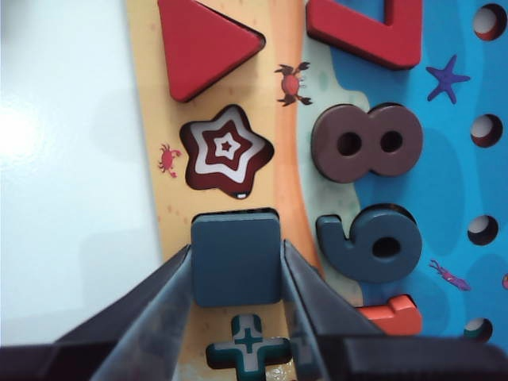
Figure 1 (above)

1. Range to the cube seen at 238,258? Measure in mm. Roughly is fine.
Its depth is about 129mm.
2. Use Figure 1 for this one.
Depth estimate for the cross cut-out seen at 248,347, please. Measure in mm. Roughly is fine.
Roughly 152mm from the viewpoint.
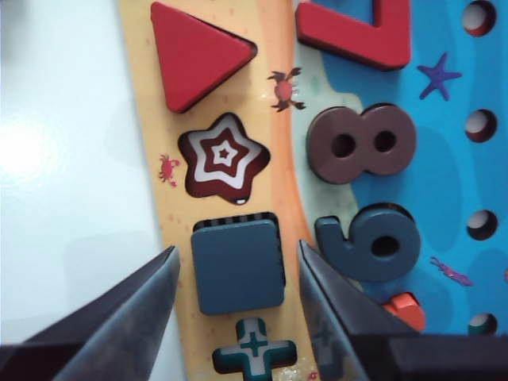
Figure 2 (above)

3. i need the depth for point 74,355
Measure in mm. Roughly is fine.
It's about 76mm away.
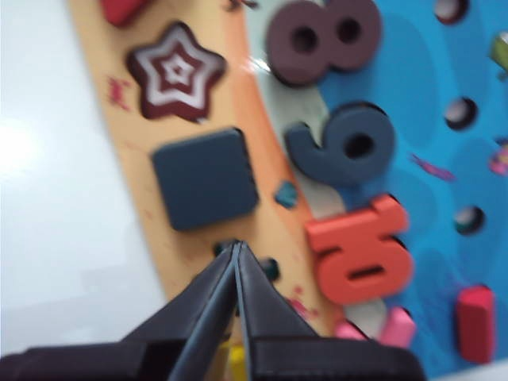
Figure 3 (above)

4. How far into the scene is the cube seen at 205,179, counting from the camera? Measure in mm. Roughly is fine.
Approximately 130mm.
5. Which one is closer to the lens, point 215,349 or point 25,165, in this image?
That's point 215,349.
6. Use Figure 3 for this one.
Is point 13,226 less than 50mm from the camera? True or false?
False
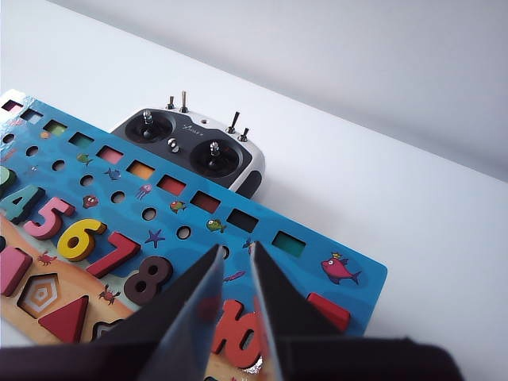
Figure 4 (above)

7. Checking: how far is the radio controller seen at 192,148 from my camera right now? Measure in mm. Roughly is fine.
Its depth is about 376mm.
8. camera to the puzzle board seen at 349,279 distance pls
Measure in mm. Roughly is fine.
279mm, roughly.
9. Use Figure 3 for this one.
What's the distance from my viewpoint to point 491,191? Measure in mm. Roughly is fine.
Approximately 145mm.
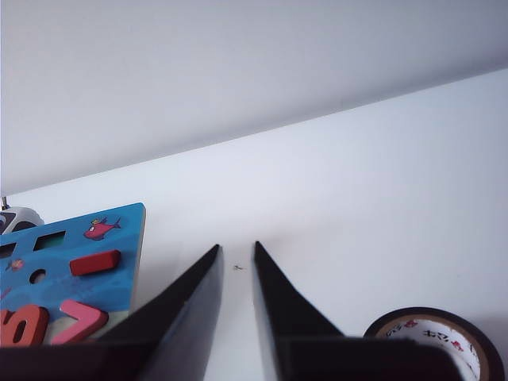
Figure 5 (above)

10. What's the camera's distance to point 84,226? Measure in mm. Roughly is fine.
About 294mm.
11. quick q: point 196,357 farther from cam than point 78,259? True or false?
False
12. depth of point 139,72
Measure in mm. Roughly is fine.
I'd estimate 516mm.
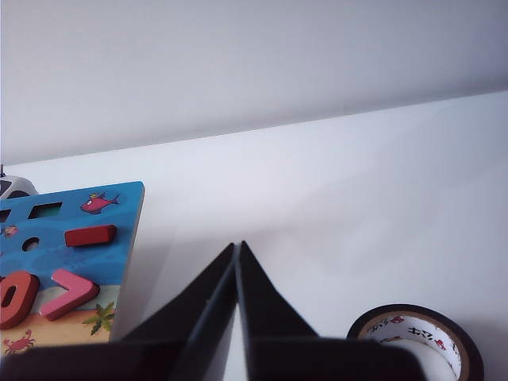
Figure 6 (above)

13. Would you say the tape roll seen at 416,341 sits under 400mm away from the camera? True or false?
True
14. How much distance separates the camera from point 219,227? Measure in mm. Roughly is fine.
Approximately 337mm.
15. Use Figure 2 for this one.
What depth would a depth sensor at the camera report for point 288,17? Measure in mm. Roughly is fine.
About 129mm from the camera.
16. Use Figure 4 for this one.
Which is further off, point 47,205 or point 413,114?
Point 413,114.
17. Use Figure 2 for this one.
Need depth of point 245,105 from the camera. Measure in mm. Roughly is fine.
134mm or so.
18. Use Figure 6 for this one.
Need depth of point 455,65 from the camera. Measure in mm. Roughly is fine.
Somewhere near 513mm.
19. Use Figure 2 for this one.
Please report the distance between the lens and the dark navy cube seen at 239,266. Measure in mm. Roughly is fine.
138mm or so.
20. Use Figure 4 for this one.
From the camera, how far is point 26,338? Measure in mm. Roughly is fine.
Around 280mm.
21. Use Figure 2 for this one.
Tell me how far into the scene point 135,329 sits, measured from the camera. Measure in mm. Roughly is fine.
101mm from the camera.
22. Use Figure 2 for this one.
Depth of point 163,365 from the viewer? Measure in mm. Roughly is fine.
Approximately 151mm.
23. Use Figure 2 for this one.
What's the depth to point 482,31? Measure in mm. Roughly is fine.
I'd estimate 133mm.
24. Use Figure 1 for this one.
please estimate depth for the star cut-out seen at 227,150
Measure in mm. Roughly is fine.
Roughly 138mm.
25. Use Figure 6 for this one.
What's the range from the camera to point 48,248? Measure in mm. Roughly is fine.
Around 264mm.
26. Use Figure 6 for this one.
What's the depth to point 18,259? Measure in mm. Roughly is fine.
262mm.
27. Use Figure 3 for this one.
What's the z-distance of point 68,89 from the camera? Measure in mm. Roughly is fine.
126mm.
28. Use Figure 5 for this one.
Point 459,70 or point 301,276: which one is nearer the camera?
That would be point 301,276.
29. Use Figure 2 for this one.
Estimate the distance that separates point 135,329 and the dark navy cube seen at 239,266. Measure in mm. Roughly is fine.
Close to 47mm.
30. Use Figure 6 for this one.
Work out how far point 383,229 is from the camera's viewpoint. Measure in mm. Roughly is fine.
Close to 292mm.
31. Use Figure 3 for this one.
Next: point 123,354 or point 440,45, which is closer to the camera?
Point 123,354 is nearer the lens.
